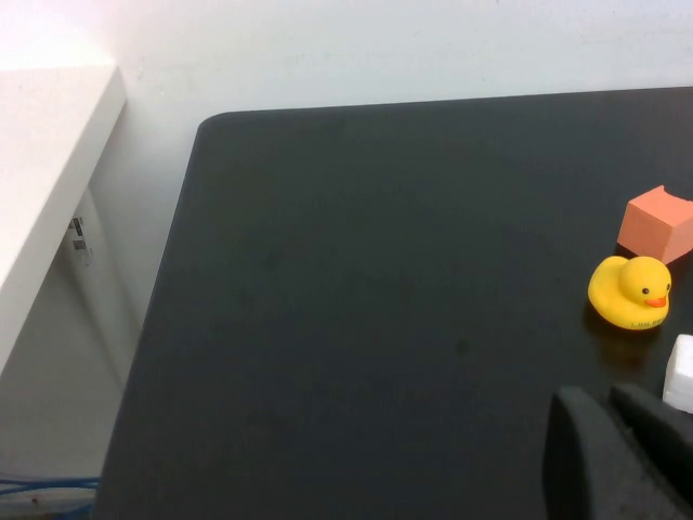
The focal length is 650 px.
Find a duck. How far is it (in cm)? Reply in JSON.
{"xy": [629, 289], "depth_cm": 41.7}
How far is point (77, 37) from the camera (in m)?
0.62
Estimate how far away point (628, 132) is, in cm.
61.4
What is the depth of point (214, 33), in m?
0.62
